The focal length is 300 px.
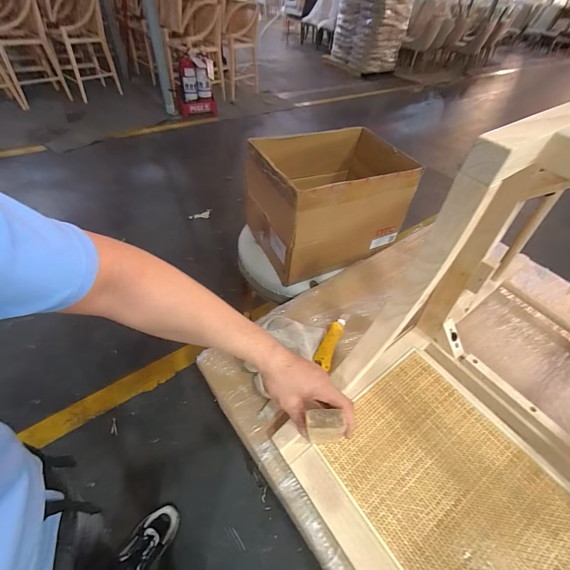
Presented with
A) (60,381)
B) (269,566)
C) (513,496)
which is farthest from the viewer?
(60,381)

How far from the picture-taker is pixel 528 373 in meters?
0.673

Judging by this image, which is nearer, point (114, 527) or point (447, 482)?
point (447, 482)

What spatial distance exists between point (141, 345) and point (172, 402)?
1.236 ft

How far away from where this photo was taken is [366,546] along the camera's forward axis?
17.31 inches

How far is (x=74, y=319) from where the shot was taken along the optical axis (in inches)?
57.44

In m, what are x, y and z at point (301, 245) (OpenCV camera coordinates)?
(0.043, -0.100, 0.760)

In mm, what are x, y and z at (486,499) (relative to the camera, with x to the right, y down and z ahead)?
(309, 330, 457)

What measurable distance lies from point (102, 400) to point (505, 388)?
1.447 metres

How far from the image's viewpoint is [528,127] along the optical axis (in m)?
0.335

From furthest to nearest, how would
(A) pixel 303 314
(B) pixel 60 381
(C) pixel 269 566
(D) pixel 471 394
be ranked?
(B) pixel 60 381
(C) pixel 269 566
(A) pixel 303 314
(D) pixel 471 394

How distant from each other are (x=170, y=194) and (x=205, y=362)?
7.295 feet

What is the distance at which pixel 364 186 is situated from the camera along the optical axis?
725 mm

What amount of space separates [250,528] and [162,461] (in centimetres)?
41.6

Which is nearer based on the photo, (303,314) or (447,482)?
(447,482)

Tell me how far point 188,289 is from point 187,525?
42.84 inches

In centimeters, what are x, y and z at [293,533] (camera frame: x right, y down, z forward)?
(2.9, 84.0, 100.6)

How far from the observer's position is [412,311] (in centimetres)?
45.5

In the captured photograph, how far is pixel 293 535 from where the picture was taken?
1.004 metres

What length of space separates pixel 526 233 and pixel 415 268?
48.4cm

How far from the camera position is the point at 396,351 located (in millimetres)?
608

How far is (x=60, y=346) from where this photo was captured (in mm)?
1412
